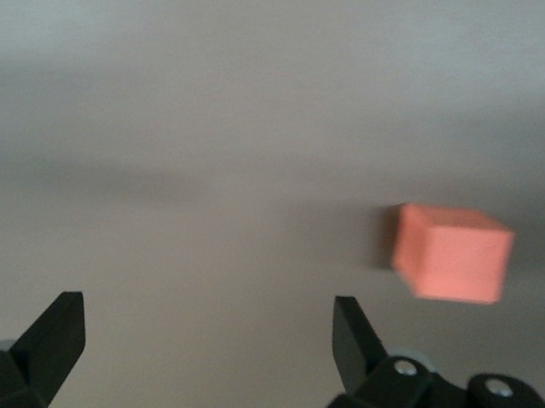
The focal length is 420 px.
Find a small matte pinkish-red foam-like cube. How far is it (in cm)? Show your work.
Position in the image: (452, 250)
Edges: (396, 247), (506, 259)
Span in the image = sqrt((506 - 396)^2 + (259 - 247)^2) = 111 px
Physical span ≈ 8.6 cm
Distance = focal length * physical span / span in the image = 420 * 8.6 / 111 = 32.5 cm
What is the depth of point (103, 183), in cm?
38.9
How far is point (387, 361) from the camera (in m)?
0.109
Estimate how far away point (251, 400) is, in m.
0.429
